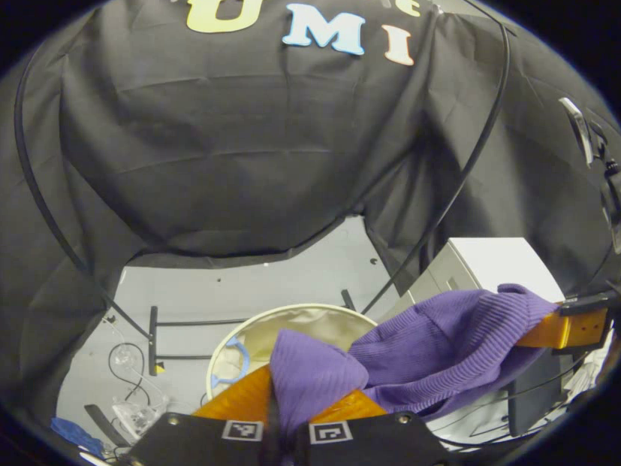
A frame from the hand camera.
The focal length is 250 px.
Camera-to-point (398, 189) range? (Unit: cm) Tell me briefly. The distance from the camera to point (398, 189) is 125.3 centimeters.
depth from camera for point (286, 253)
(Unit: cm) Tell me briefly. Along the camera's viewing axis, point (286, 253) is 126.7 centimeters out.
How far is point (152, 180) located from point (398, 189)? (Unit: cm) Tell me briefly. The distance separating point (152, 180) and point (398, 189) is roughly 120.4 centimeters.
